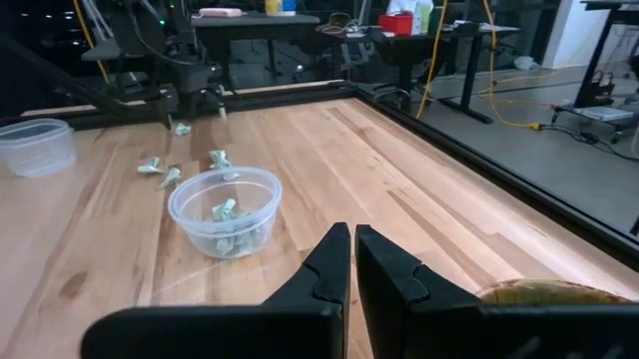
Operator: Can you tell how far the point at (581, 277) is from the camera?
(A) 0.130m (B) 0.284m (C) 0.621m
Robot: B
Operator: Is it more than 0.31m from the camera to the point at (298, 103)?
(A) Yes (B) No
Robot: A
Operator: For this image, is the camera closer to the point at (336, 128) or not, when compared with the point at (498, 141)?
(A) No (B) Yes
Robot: B
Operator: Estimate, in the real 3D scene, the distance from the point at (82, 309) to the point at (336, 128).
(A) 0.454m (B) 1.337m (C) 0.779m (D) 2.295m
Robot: A
